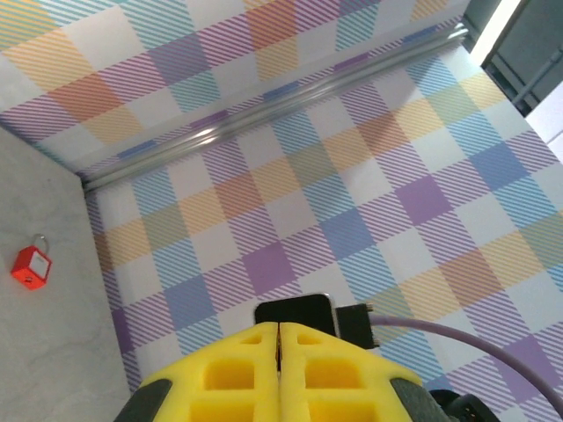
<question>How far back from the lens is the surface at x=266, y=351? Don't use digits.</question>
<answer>Seven centimetres</answer>
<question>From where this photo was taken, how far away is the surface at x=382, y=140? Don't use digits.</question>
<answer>Seventy-eight centimetres</answer>
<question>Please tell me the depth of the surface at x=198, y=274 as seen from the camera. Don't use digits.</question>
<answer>Seventy-two centimetres</answer>
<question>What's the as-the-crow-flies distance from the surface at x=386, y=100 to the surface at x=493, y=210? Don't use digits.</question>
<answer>Thirty-four centimetres</answer>
